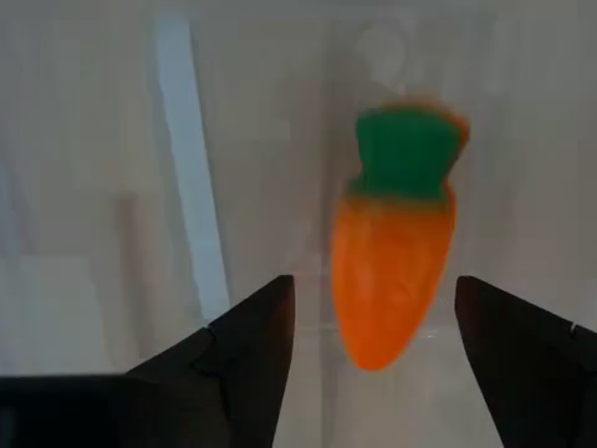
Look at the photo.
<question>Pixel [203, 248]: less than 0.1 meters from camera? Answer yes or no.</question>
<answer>no</answer>
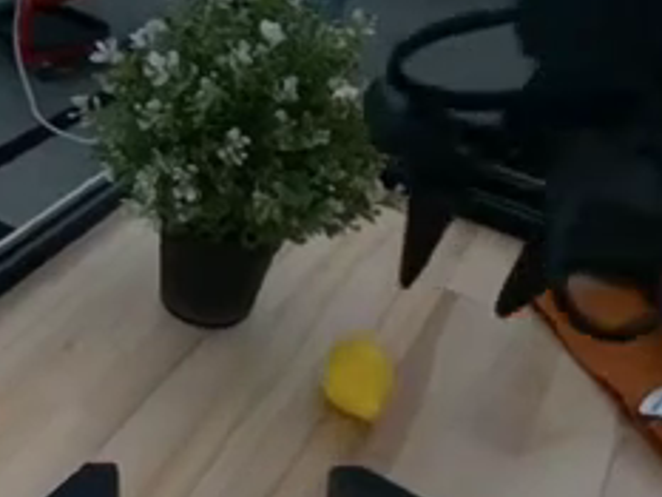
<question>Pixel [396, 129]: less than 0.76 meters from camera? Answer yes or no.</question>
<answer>yes</answer>
